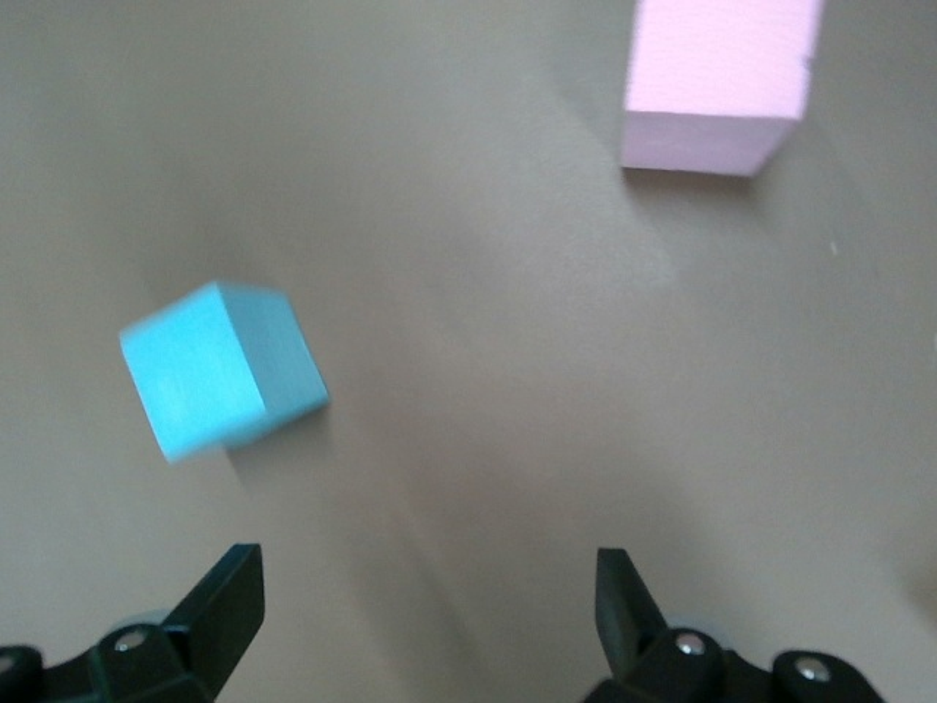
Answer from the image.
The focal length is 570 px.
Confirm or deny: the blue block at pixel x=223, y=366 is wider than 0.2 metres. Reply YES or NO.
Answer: NO
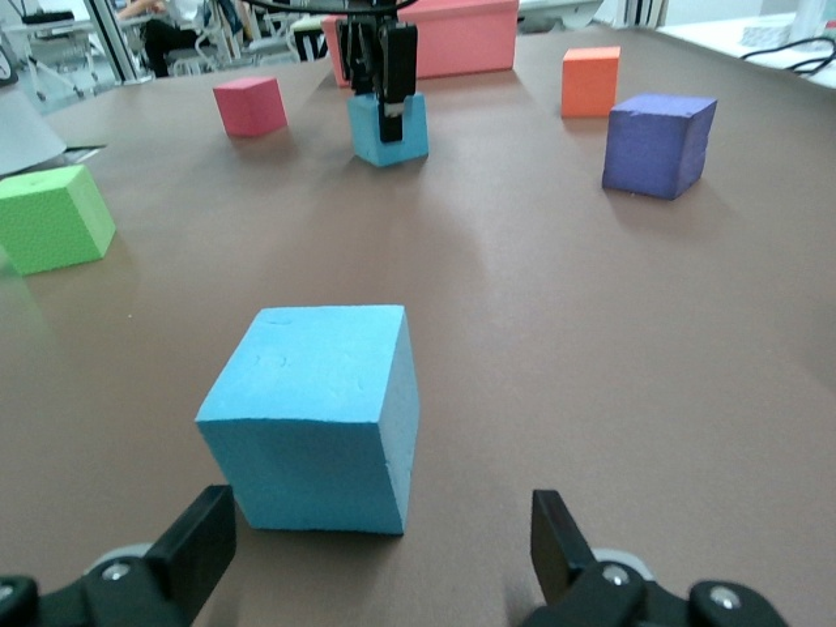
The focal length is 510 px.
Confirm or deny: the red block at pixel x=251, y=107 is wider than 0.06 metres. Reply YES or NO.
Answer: YES
